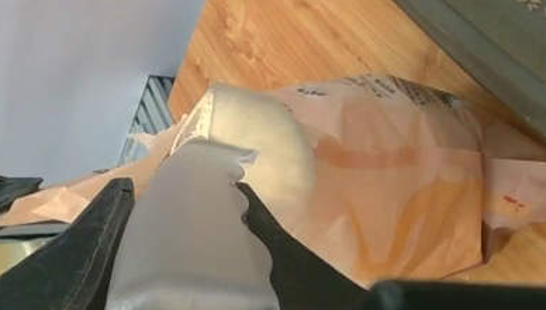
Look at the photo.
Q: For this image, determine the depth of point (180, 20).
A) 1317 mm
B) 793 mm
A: B)
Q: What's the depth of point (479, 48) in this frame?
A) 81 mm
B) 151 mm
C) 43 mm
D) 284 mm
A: D)
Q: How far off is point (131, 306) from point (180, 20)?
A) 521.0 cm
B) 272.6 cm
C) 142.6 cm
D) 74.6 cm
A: D)
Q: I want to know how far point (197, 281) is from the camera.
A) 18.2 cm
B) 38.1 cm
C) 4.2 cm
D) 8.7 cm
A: D)
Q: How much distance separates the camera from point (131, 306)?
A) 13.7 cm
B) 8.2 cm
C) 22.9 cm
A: B)
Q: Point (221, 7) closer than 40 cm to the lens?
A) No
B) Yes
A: A)
